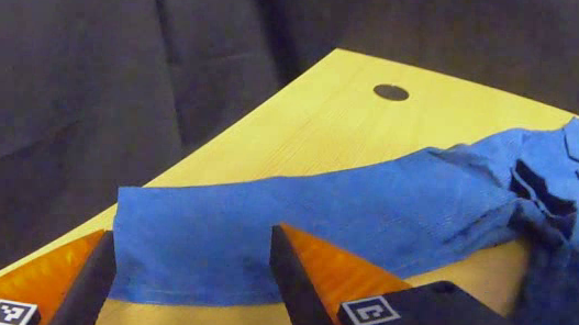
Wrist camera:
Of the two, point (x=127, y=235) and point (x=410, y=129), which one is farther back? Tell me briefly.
Farther: point (x=410, y=129)
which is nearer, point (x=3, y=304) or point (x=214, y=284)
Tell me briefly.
That's point (x=3, y=304).
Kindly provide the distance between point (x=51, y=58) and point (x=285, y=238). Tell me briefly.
About 582 millimeters apart.
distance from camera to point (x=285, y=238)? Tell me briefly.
152 millimeters from the camera.
